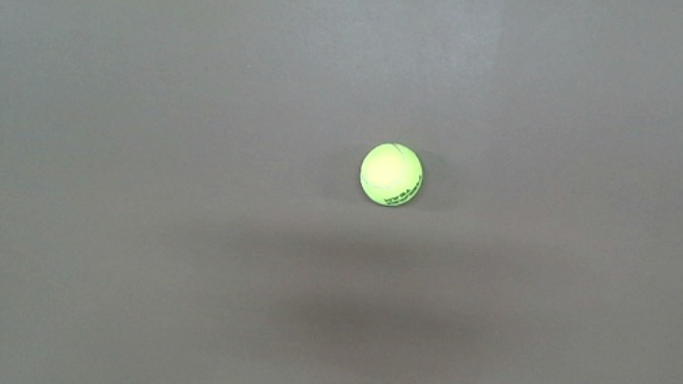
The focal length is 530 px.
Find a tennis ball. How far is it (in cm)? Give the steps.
Location: (391, 173)
Endpoints: (361, 174), (422, 174)
Apparent size = 422 − 361 = 61 px
Real size ≈ 6.4 cm
Distance from the camera = focal length × real size / apparent size = 530 × 6.4 / 61 = 55.6 cm
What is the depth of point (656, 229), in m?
0.600
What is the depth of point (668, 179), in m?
0.591
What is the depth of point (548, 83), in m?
0.575
